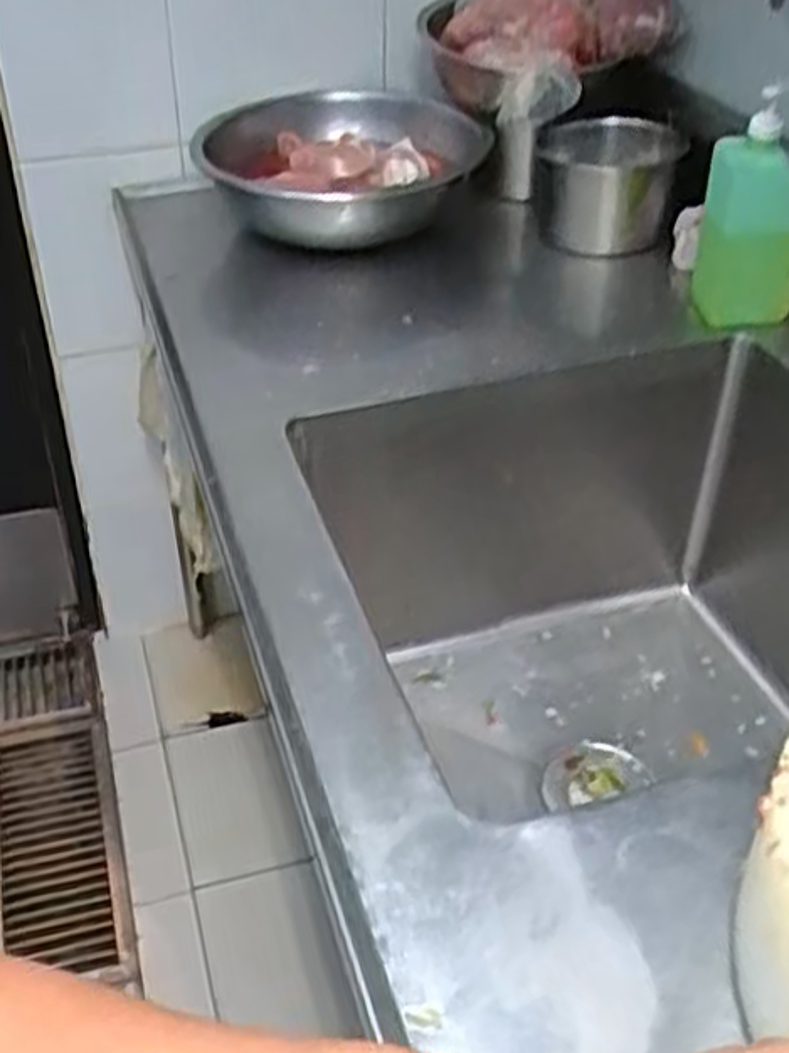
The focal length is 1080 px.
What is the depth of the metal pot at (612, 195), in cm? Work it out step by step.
Endpoints: (535, 153), (686, 153)
True span ≈ 18.3 cm
Apparent span = 686 - 535 = 151 px
Distance = focal length × true span / apparent span = 1080 × 18.3 / 151 = 130.9 cm
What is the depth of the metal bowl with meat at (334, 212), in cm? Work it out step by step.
Endpoints: (190, 144), (493, 144)
True span ≈ 39.2 cm
Apparent span = 493 - 190 = 303 px
Distance = focal length × true span / apparent span = 1080 × 39.2 / 303 = 139.7 cm
